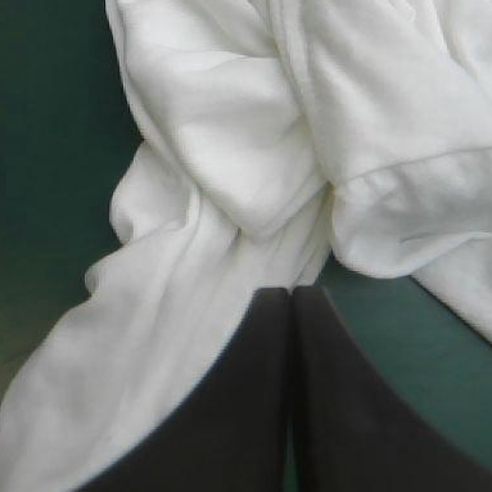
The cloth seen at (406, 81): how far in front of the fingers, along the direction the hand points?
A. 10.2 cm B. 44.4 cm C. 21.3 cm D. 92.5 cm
A
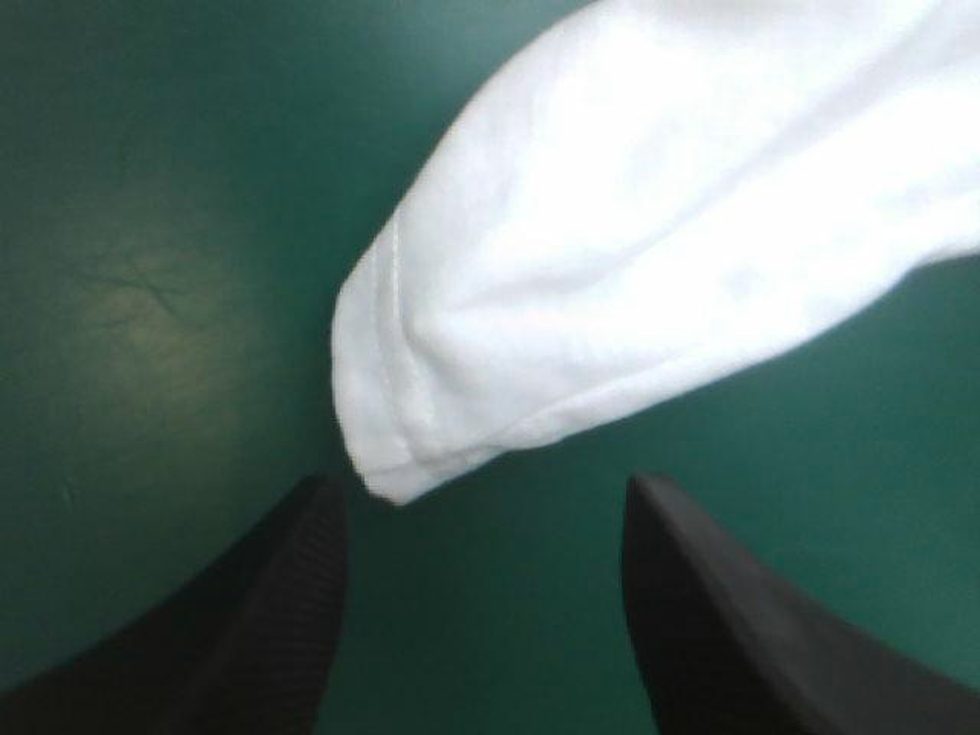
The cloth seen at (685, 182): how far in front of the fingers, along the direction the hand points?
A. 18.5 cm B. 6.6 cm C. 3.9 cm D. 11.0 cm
C
